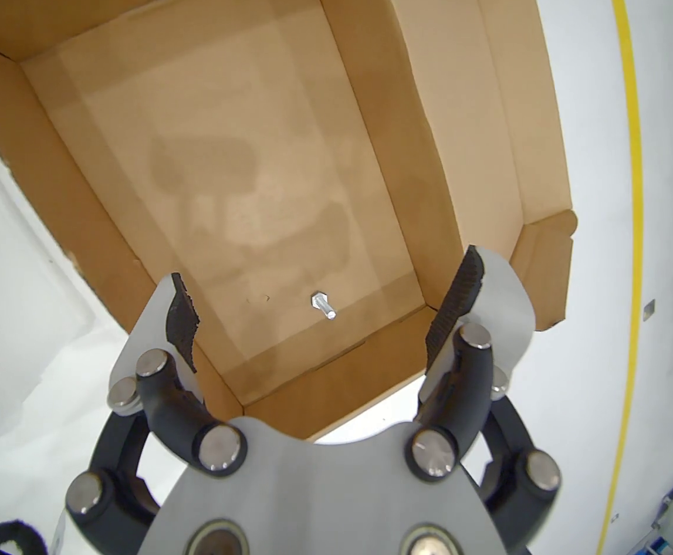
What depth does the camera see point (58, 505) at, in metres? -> About 0.249 metres
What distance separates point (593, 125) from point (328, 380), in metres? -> About 1.684 metres
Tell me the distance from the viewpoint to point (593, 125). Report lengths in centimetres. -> About 117.3 centimetres
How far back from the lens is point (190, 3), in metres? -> About 0.164 metres
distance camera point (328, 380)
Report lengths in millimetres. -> About 256 millimetres
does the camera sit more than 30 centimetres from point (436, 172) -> No
